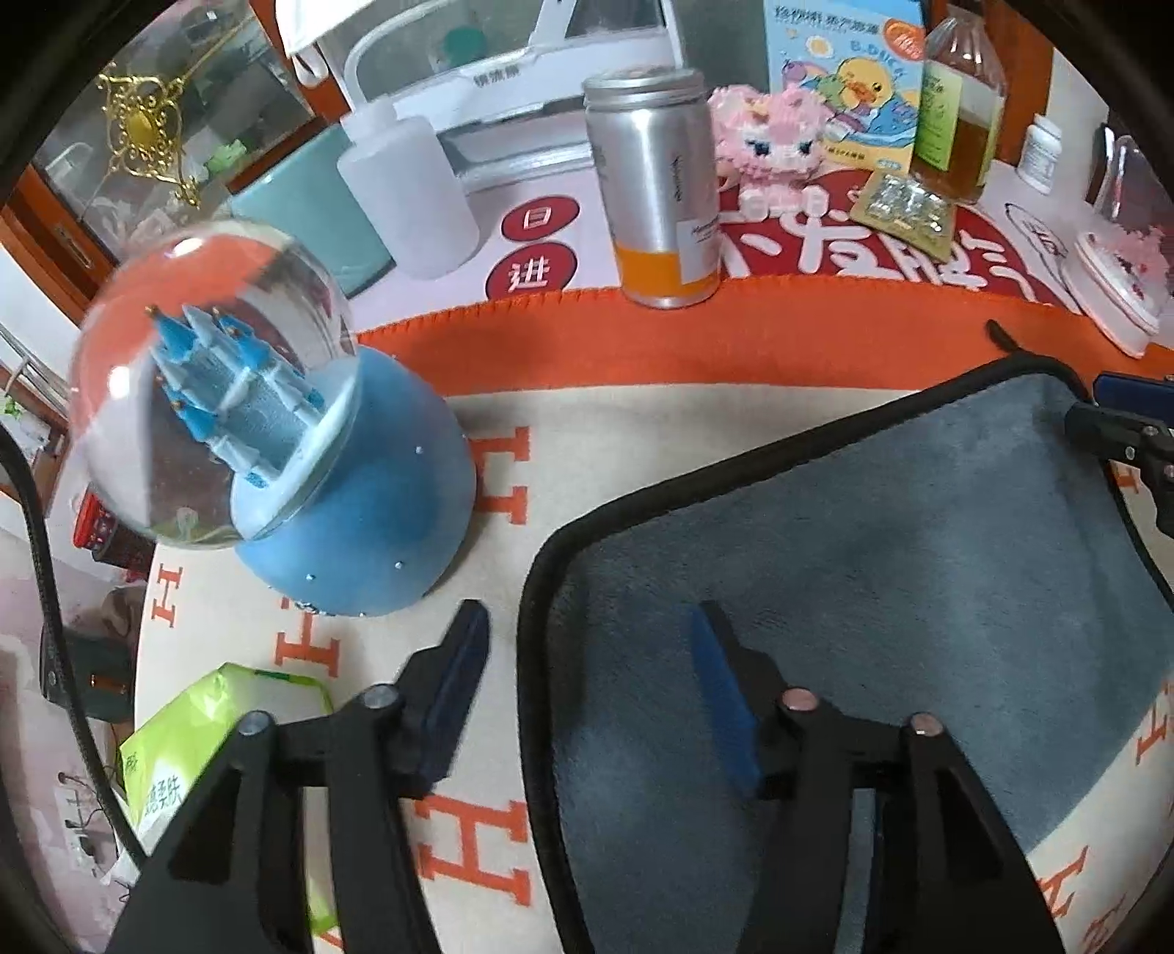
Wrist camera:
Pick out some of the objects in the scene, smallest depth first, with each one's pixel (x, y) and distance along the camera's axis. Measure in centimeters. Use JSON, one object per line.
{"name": "silver can", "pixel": [649, 129], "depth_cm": 12.4}
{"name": "small white bottle", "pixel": [398, 170], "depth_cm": 19.0}
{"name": "teal container", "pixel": [304, 197], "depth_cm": 19.6}
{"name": "gold foil packet", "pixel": [899, 207], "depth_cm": 20.3}

